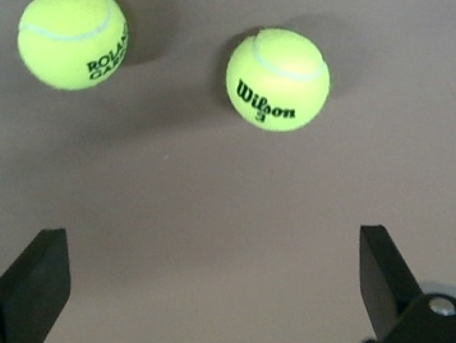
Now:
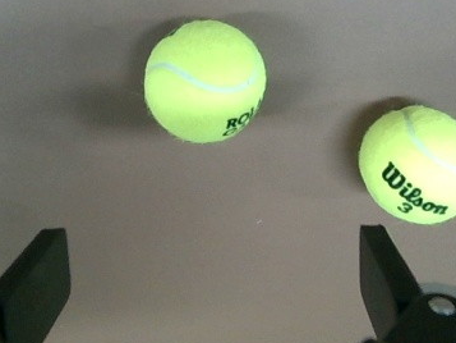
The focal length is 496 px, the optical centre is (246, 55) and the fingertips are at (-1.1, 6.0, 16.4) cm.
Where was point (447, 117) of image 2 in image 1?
[292, 33]
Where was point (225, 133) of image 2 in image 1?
[91, 77]
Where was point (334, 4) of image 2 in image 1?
out of view
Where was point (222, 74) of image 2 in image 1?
[72, 26]
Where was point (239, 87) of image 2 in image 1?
[90, 35]
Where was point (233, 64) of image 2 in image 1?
[80, 16]
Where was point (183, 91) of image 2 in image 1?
[43, 45]
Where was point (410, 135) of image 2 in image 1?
[254, 53]
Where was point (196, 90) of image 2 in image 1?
[53, 42]
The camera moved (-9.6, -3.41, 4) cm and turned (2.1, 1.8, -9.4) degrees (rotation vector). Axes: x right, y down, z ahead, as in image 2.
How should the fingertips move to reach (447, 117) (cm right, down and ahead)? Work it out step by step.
Same point in image 1: (292, 33)
Lens distortion: small
Corrected for the turn = (292, 33) rotated by (-2.1, -1.8, 9.4) degrees = (278, 58)
Shift in x = 278 − 447 = -169 px
Pixels from centre = 278 − 246 = 32 px
Depth = (focal length × move right − pixels from centre × move ahead) ÷ shift = (496 × (-9.6) − 32 × 4) ÷ (-169) = (-4761.6 − 128) ÷ (-169) = -4889.6 ÷ (-169) = 28.9 cm
Right of the camera = (x − centre x) × depth ÷ focal length = (447 − 246) × 28.9 ÷ 496 = 11.7 cm
Down from the camera = (y − centre y) × depth ÷ focal length = (117 − 55) × 28.9 ÷ 496 = 3.6 cm
Offset = (right, down, depth) − fingertips = (11.7, 3.6, 28.9) − (-1.1, 6.0, 16.4) = (12.8, -2.4, 12.5) cm
Between the fingers? no
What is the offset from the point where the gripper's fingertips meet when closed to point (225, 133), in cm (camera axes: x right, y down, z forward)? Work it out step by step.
Same point in image 1: (91, 77)
Lens distortion: small
Corrected for the turn = (91, 77) rotated by (-2.1, -1.8, 9.4) degrees = (71, 68)
Shift in x = 71 − 225 = -154 px
Pixels from centre = 71 − 246 = -175 px
Depth = (focal length × move right − pixels from centre × move ahead) ÷ shift = (496 × (-9.6) − (-175) × 4) ÷ (-154) = (-4761.6 − (-700)) ÷ (-154) = -4061.6 ÷ (-154) = 26.4 cm
Right of the camera = (x − centre x) × depth ÷ focal length = (225 − 246) × 26.4 ÷ 496 = -1.1 cm
Down from the camera = (y − centre y) × depth ÷ focal length = (133 − 55) × 26.4 ÷ 496 = 4.2 cm
Offset = (right, down, depth) − fingertips = (-1.1, 4.2, 26.4) − (-1.1, 6.0, 16.4) = (0.0, -1.8, 10.0) cm
Between the fingers? no
